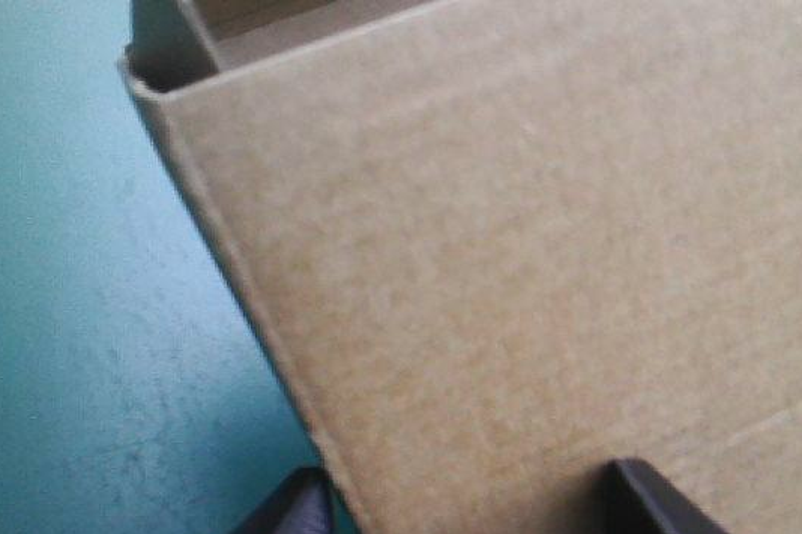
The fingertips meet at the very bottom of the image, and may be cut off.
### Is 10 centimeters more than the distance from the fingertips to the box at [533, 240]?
Yes

